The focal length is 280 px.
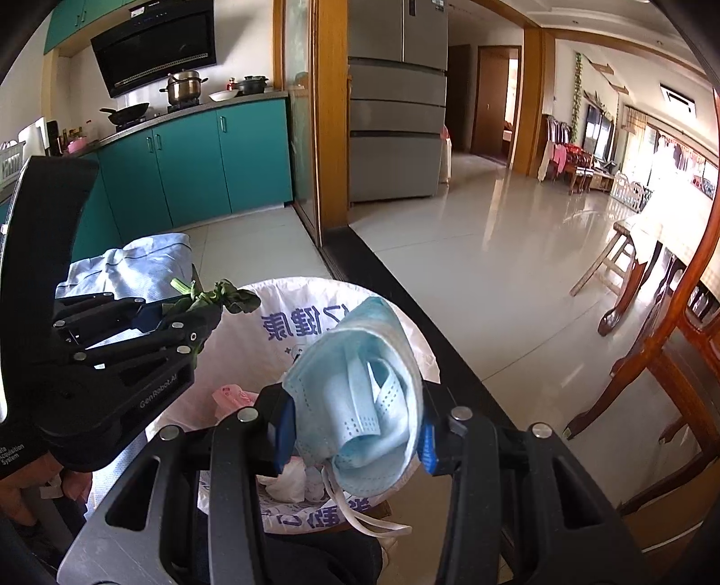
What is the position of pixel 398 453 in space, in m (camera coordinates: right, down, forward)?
(0.016, 0.061, 0.091)

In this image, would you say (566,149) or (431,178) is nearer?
(431,178)

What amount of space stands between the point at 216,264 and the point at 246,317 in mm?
1099

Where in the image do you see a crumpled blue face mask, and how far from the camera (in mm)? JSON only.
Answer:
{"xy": [365, 383], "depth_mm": 98}

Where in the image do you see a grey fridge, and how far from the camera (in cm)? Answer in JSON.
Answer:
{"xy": [396, 112], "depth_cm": 148.3}

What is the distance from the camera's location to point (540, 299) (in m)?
1.074

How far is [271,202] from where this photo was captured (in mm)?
1731

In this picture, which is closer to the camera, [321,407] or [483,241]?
[321,407]

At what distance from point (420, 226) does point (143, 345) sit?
1.639m

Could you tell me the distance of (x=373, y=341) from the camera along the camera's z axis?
0.342ft

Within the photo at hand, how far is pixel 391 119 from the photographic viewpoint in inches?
59.37

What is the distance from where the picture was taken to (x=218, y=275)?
1.193 m

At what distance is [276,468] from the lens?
0.065 metres

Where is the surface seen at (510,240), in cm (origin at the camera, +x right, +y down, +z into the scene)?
(96.3, -32.4, 152.4)

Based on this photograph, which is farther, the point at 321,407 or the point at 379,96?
the point at 379,96

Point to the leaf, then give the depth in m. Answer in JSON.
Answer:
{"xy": [216, 299], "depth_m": 0.178}

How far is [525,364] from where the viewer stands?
2.642ft

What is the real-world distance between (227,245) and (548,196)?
123.82 inches

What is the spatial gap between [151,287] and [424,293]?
981 mm

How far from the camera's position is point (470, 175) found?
2.685 meters
